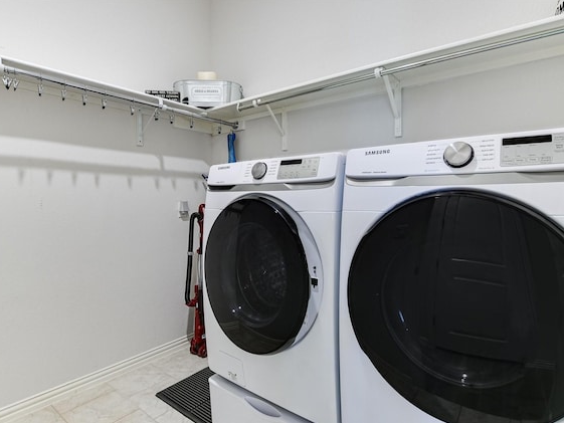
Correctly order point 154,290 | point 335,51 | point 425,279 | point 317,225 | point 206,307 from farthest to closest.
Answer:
point 154,290
point 335,51
point 206,307
point 317,225
point 425,279

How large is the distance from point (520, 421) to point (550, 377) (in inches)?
5.2

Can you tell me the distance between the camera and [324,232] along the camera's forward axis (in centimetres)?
105

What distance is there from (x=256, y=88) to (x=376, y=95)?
1.00 m

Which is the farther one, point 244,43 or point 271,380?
point 244,43

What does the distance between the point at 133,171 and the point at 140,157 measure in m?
0.12

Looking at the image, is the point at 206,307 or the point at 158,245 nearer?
the point at 206,307

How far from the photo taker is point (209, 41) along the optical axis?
2.72m

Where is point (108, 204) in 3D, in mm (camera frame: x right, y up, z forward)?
(-1135, 47, 2072)

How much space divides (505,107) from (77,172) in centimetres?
236

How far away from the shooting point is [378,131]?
1.78m

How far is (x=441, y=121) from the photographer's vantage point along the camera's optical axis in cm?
157

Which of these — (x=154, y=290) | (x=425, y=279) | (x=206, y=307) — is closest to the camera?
(x=425, y=279)

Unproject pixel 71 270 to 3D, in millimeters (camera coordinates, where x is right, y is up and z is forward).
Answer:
(-1275, -360, 1934)

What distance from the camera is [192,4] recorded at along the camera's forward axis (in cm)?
257

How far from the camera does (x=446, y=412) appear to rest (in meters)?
0.81

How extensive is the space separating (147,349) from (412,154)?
2.26 metres

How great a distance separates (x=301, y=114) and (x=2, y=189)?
5.74 ft

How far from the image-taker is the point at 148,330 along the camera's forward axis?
2.29 metres

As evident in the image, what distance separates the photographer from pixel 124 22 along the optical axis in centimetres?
216

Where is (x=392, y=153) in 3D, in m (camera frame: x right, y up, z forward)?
(0.34, 0.18, 0.95)

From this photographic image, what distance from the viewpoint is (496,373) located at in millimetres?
762

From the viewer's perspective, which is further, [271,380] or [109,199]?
[109,199]
